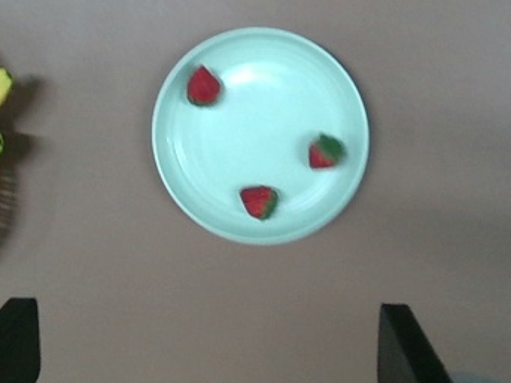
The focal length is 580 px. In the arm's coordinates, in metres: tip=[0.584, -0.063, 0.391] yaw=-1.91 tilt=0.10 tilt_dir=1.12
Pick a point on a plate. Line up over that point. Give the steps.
Plate: at (219, 149)
Going straight down, the gripper lands at: (274, 152)
Gap right in the picture ≈ -0.053 m
Gap up in the picture ≈ 0.002 m
Picture right, in the arm's axes = (cos(yaw), sin(yaw)) = (cos(-1.91), sin(-1.91)) = (-0.333, -0.943)
Picture up, in the arm's axes = (-sin(yaw), cos(yaw)) = (0.943, -0.333)
Move = gap right · picture right + gap up · picture up = -0.053 · (-0.333, -0.943) + 0.002 · (0.943, -0.333) = (0.020, 0.049) m
Goal = tip + move = (0.584, -0.063) + (0.020, 0.049) = (0.604, -0.014) m
Length of the move = √(0.020² + 0.049²) = 0.053 m
Lined up to begin with (within 0.02 m)? 0.053 ≥ 0.02, so no
